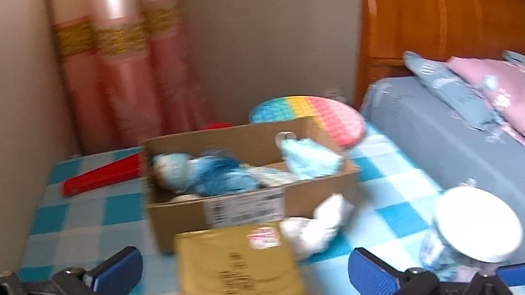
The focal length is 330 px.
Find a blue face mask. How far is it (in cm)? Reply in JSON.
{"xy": [310, 156], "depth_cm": 37.6}
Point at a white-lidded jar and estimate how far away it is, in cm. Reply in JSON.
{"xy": [475, 225], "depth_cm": 24.6}
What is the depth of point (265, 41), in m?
1.120
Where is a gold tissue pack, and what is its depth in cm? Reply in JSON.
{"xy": [244, 282], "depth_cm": 23.0}
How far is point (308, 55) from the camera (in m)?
1.186
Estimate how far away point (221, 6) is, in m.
1.011
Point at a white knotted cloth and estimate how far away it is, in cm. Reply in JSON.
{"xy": [314, 229], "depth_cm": 31.5}
